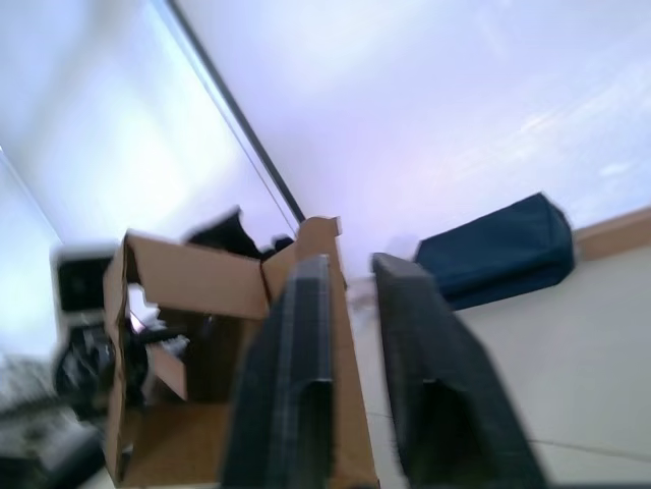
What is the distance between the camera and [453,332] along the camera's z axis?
6.9cm

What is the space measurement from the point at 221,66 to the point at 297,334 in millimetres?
1019

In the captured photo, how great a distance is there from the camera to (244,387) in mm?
63

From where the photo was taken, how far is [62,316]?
23.9cm

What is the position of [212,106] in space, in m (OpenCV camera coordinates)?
(-0.282, -0.336, 0.994)

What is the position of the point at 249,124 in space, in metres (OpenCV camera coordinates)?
(-0.184, -0.284, 0.976)

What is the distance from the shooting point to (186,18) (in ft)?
3.12

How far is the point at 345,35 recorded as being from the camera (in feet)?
2.61

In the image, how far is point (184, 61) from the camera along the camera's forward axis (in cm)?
97.9

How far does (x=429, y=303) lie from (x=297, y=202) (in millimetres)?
927

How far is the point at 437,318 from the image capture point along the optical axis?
0.07m

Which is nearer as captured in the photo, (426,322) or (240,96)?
(426,322)

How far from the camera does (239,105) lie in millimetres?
969

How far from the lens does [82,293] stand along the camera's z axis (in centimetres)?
24.6

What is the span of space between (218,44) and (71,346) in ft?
2.89

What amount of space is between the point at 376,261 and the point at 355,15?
0.81 m

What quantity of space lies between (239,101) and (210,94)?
0.08 meters

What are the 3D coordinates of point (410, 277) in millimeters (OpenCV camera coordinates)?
(17, 7, 80)

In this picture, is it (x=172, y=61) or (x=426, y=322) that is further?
(x=172, y=61)

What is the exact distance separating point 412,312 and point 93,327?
238mm
